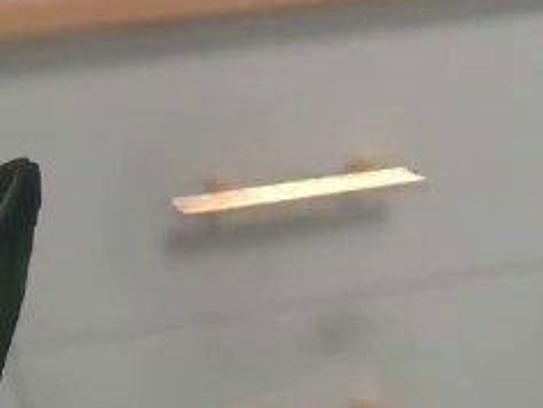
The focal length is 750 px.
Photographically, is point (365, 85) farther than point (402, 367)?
No

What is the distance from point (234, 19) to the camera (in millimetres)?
455

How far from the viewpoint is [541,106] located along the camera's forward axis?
543mm

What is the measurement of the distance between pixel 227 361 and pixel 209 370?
0.055 feet

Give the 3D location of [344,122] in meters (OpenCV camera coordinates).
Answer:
(0.050, -0.055, 0.511)

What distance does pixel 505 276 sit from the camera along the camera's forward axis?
61.9cm

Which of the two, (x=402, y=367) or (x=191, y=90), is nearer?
(x=191, y=90)

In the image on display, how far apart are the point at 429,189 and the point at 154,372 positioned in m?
0.26

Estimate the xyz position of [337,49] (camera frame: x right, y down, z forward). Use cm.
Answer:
(4.2, -9.9, 48.1)

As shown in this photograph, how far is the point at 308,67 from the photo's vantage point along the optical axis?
0.48 metres

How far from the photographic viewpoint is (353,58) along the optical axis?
0.49 meters

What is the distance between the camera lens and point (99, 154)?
48.5 centimetres

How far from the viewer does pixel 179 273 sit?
0.55m

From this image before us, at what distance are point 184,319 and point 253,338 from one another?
0.06 m

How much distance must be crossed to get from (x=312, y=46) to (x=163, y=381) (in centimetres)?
29.3

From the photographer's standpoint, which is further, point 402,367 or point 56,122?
point 402,367

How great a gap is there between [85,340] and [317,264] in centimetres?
18.2

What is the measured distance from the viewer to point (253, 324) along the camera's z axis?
58.8cm

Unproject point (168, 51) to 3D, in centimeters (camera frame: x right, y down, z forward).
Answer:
(-6.3, -9.3, 45.7)

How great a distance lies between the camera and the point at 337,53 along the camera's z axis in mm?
483

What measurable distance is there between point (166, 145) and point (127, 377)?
203mm
